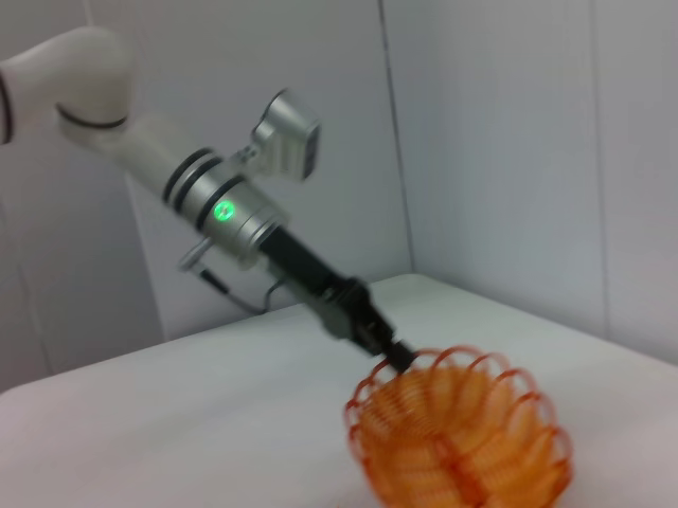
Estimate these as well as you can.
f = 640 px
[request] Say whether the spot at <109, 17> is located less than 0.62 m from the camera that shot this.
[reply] No.
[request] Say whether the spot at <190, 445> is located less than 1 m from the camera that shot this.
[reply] Yes.
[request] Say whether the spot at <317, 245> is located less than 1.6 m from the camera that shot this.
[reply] Yes.
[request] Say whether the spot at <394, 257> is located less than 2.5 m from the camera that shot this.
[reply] Yes.
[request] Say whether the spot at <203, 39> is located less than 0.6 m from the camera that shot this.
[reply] No.
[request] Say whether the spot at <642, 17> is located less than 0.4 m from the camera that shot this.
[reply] No.
